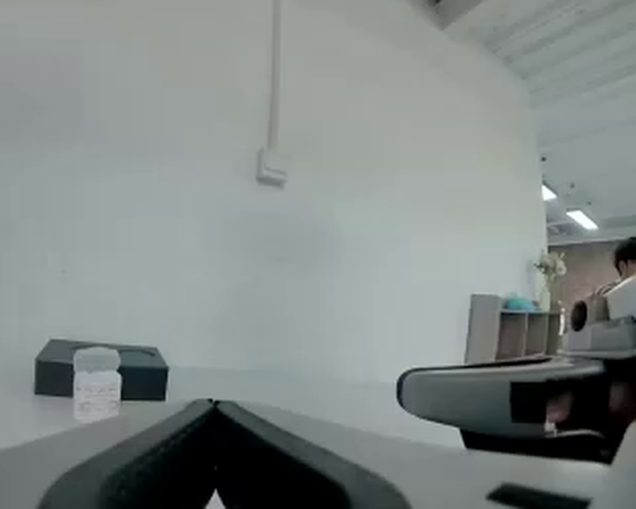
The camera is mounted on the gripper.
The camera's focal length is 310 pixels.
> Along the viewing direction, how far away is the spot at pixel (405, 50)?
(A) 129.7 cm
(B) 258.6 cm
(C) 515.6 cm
(A) 129.7 cm
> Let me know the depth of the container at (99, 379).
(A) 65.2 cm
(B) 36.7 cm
(B) 36.7 cm
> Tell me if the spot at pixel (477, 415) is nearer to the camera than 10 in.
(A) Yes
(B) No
(A) Yes
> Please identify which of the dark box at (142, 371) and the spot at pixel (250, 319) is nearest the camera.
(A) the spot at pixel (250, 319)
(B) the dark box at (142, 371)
(B) the dark box at (142, 371)
